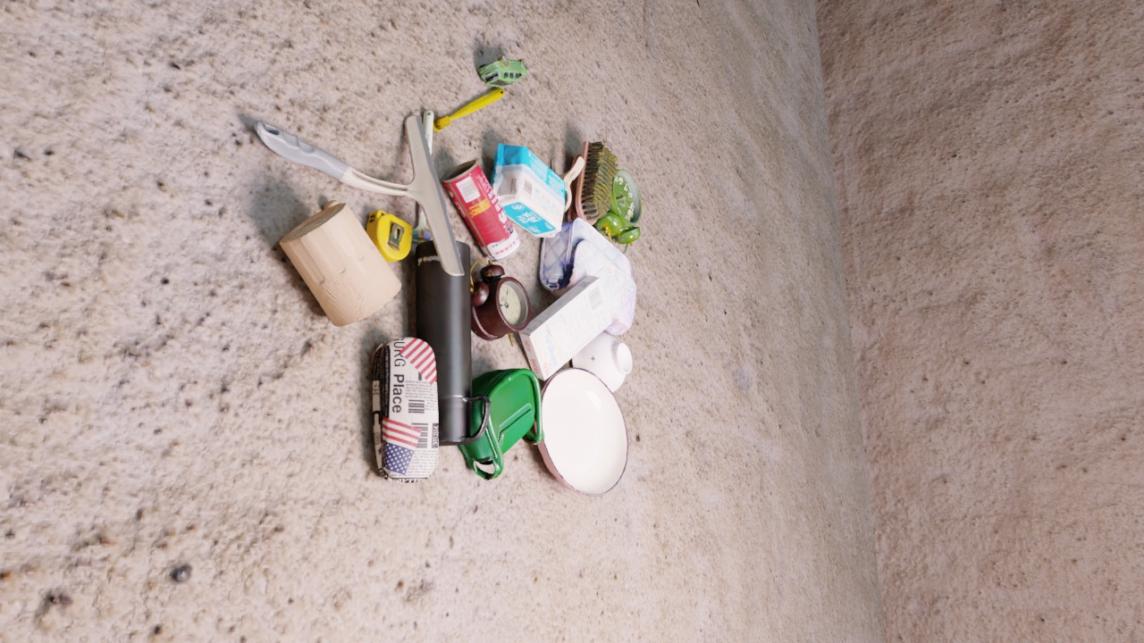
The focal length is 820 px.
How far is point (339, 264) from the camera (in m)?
0.832
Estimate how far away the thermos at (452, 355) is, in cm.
98.4
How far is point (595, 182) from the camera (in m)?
1.323
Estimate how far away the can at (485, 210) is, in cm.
110.7
